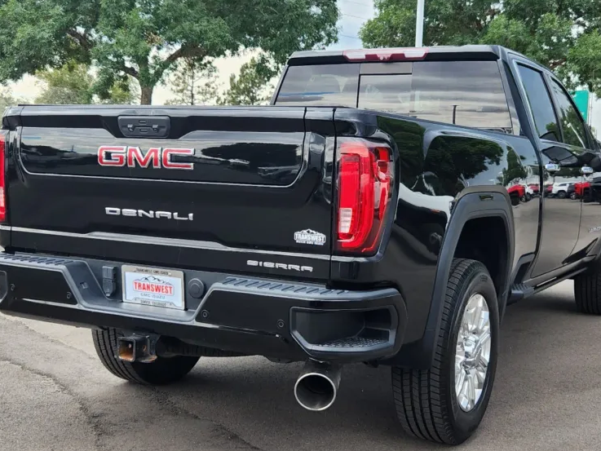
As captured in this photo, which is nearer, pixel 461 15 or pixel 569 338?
pixel 569 338

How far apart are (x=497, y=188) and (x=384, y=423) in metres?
1.35

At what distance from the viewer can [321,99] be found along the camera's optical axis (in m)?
5.15

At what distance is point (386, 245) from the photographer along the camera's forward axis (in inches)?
112

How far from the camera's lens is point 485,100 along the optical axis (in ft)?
15.1

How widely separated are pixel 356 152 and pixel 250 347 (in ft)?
2.90

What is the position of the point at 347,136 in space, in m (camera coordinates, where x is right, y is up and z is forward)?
(0.18, 0.34, 2.81)

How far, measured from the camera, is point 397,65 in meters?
4.86

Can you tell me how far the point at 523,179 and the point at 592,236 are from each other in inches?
75.2

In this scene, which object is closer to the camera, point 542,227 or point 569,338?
point 542,227

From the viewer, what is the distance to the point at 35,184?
11.4 ft

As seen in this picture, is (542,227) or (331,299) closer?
(331,299)

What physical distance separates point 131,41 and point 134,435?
15595 mm

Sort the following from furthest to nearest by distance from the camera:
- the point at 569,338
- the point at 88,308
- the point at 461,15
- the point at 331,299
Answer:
the point at 461,15 → the point at 569,338 → the point at 88,308 → the point at 331,299

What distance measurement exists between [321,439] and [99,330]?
1.43 m

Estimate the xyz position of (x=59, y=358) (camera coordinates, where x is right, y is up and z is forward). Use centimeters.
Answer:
(-161, -89, 505)

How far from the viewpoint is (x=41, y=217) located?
11.4ft

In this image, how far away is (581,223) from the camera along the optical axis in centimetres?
536

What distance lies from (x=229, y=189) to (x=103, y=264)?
2.45 feet

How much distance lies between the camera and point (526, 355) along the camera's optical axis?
529 cm

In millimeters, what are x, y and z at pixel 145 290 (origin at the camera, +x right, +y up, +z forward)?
(-667, -281, 3231)

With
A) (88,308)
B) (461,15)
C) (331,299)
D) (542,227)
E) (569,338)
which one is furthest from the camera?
(461,15)

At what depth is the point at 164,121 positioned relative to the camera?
3124 millimetres
